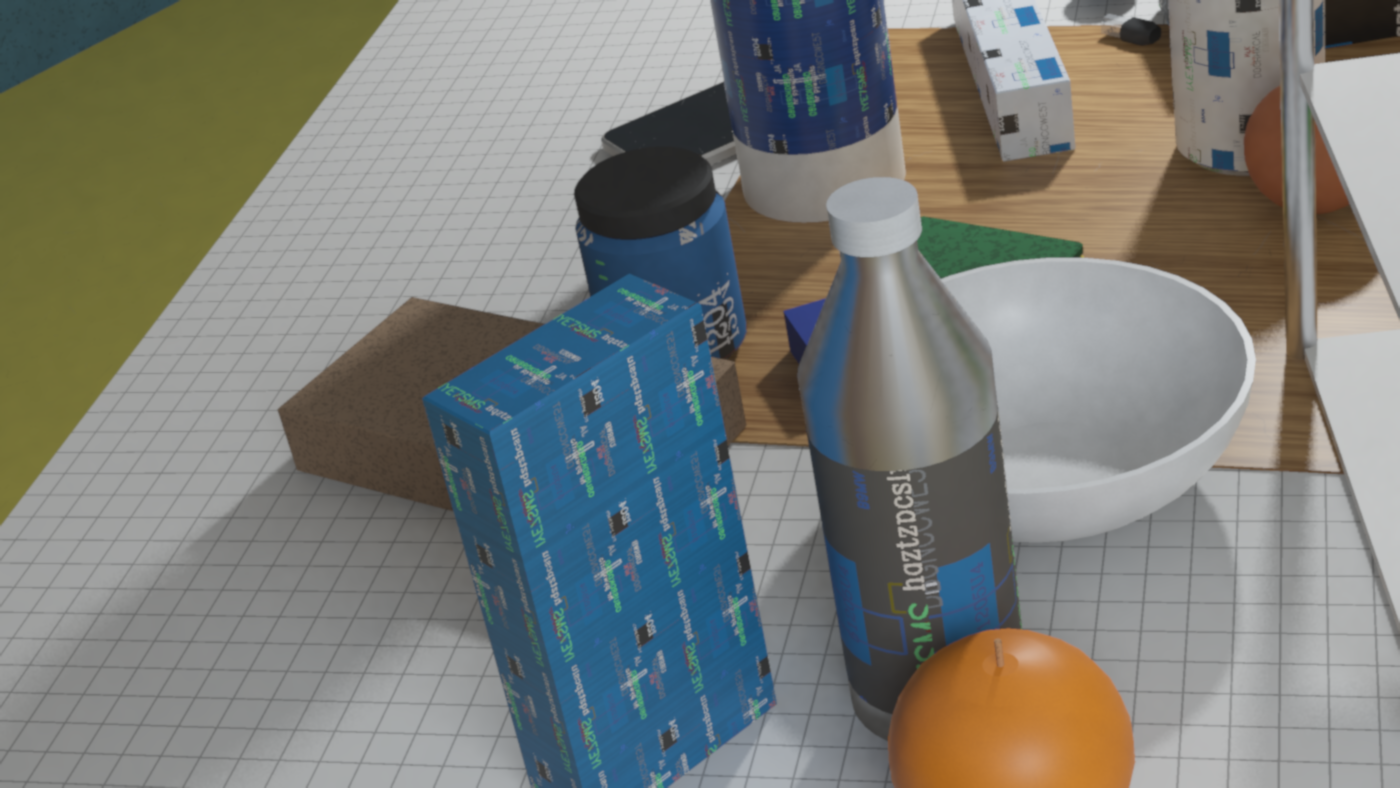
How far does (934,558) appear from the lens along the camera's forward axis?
769 mm

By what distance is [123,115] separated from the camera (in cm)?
328.3

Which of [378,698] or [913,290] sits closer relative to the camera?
[913,290]

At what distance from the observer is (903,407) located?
2.414 ft

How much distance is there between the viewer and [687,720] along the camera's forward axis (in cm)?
81.8

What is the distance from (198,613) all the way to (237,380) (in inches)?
7.49

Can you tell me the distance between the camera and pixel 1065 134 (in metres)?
1.171

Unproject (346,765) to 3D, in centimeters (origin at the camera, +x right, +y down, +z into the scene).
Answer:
(-13.8, 14.5, 86.4)

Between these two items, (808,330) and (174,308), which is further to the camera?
(174,308)

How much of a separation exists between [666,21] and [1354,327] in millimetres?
557

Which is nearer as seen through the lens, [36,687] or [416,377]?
[36,687]

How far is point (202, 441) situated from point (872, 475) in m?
0.445

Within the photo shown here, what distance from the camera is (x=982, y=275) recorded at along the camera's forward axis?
3.225 feet

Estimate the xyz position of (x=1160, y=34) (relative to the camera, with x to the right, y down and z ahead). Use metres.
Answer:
(0.263, -0.205, 1.264)

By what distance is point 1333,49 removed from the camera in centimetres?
122.4

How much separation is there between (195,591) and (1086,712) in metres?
0.430

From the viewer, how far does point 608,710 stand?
0.787m
